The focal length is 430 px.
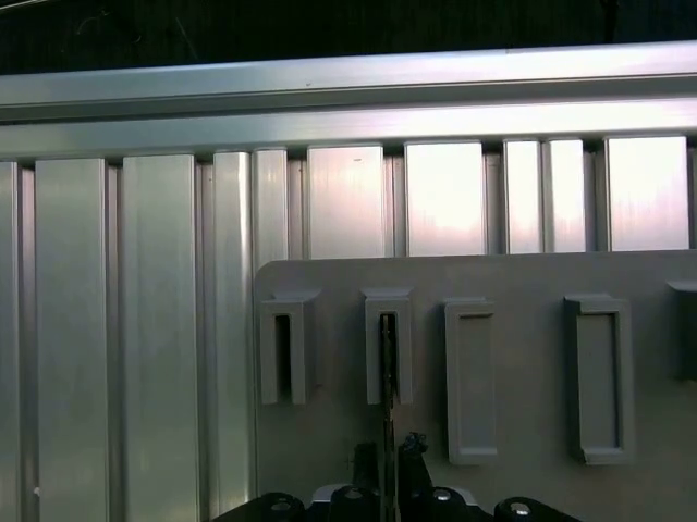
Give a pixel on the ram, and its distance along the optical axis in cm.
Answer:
[387,370], 15.1 cm

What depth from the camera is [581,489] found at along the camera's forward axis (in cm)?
16.6

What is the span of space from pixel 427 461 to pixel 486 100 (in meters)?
0.146

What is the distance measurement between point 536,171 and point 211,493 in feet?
0.618

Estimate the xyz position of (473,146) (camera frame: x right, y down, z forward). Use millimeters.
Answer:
(51, -49, 173)

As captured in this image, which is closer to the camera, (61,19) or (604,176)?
(604,176)

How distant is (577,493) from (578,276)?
3.33 inches

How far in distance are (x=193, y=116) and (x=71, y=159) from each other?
5.6cm

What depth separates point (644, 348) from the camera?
165 mm

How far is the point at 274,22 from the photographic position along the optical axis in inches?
39.34

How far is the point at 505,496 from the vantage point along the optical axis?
167 millimetres

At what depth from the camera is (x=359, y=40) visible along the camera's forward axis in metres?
0.988

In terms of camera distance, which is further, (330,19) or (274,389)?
(330,19)

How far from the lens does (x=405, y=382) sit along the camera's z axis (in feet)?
0.490

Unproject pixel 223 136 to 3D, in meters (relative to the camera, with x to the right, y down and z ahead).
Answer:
(-0.051, -0.054, 0.178)

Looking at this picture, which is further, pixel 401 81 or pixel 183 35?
pixel 183 35

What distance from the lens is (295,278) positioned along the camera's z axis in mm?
172

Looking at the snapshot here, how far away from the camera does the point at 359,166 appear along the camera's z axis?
0.176 metres
